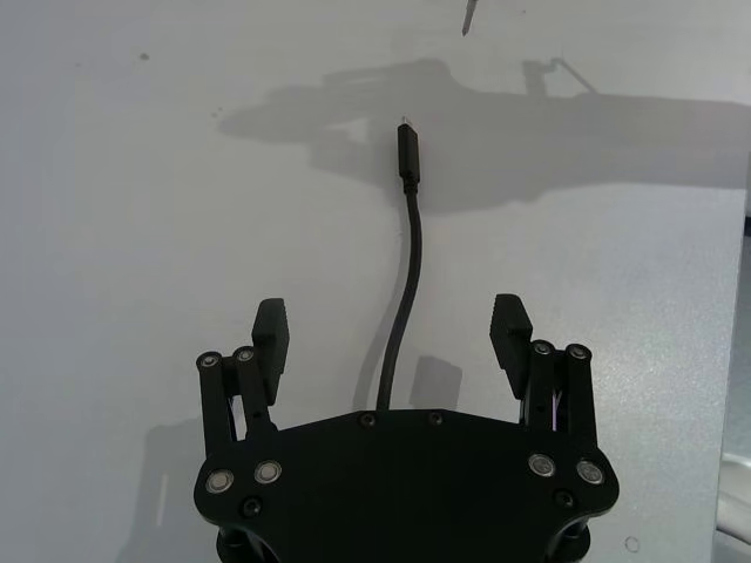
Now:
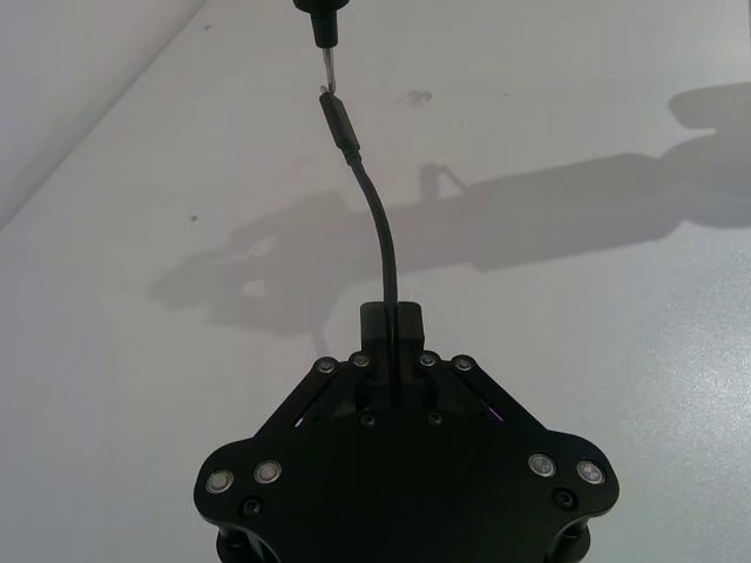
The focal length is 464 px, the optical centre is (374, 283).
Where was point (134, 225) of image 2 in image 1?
[82, 53]
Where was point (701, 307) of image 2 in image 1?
[691, 269]
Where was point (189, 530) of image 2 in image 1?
[112, 399]
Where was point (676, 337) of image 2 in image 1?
[664, 291]
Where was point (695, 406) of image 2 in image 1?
[670, 357]
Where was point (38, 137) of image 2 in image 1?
out of view
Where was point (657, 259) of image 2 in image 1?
[660, 216]
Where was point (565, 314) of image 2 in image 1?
[562, 249]
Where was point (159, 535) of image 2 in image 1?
[73, 399]
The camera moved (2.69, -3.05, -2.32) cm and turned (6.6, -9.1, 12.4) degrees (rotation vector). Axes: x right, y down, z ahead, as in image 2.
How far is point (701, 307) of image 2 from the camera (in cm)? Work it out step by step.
Same point in image 1: (691, 269)
Lens distortion: small
Corrected for the turn = (691, 269) rotated by (-6.6, 9.1, -12.4) degrees = (804, 239)
Shift in x = 804 - 701 = 103 px
Pixels from centre = 804 - 374 = 430 px
Depth = (focal length * move right - pixels from centre * move ahead) / shift = (464 * 2.69 - 430 * (-2.32)) / 103 = (1248.16 - (-997.6)) / 103 = 2245.76 / 103 = 21.8 cm
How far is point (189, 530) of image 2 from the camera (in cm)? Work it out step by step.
Same point in image 1: (112, 399)
Lens distortion: small
Corrected for the turn = (112, 399) rotated by (-6.6, 9.1, -12.4) degrees = (228, 492)
Shift in x = 228 - 189 = 39 px
Pixels from centre = 228 - 374 = -146 px
Depth = (focal length * move right - pixels from centre * move ahead) / shift = (464 * 2.69 - (-146) * (-2.32)) / 39 = (1248.16 - 338.72) / 39 = 909.44 / 39 = 23.3 cm
